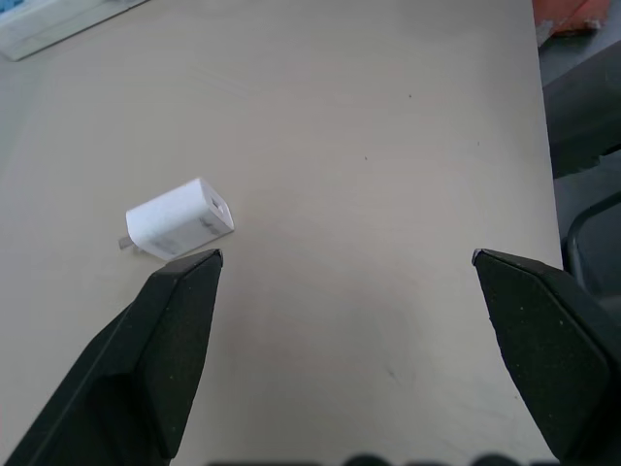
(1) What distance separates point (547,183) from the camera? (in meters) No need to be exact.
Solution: 0.19m, roughly.
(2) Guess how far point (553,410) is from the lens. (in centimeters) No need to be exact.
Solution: Roughly 7cm from the viewpoint.
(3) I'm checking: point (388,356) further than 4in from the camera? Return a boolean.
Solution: true
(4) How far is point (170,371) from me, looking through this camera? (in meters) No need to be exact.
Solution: Looks like 0.07m.
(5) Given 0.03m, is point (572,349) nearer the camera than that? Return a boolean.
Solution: false
